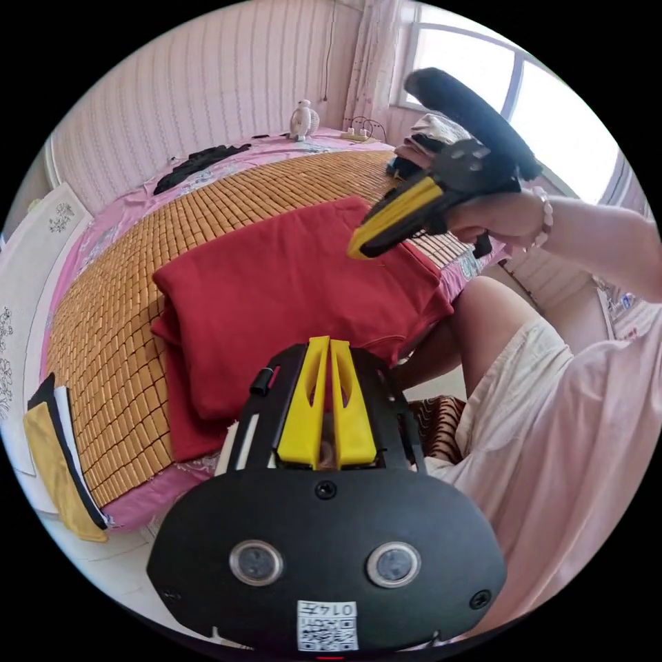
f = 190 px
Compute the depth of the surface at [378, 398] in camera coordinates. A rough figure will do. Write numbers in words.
eight centimetres
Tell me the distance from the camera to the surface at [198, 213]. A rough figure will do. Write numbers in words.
forty-three centimetres
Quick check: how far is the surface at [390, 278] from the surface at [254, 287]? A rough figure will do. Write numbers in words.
twenty-two centimetres
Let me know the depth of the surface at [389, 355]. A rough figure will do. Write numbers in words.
twenty-eight centimetres
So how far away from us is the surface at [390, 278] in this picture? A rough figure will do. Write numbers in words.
thirty-one centimetres
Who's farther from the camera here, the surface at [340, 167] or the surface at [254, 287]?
the surface at [340, 167]
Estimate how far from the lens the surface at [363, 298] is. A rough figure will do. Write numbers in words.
twenty-nine centimetres
